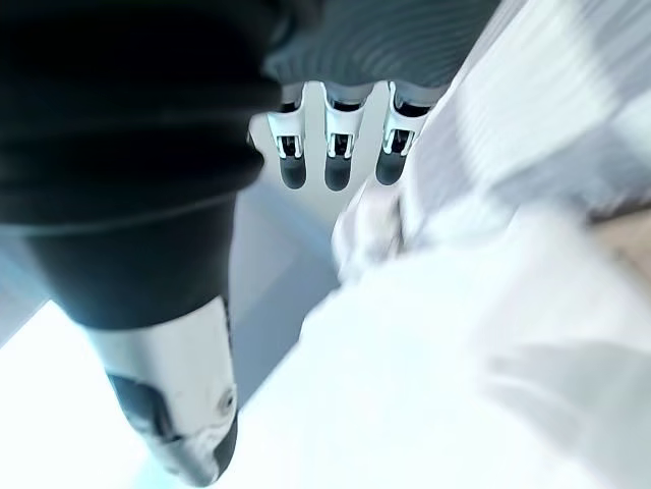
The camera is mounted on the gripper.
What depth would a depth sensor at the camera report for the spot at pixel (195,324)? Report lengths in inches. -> About 2.8 inches.
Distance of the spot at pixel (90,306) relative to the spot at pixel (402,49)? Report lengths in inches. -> About 3.4 inches.
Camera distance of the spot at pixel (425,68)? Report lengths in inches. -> About 3.1 inches.
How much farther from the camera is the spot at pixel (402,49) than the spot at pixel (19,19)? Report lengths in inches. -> About 1.3 inches.
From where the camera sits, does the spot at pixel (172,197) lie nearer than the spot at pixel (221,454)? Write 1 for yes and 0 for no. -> 1
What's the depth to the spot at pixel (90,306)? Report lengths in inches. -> About 2.4 inches.
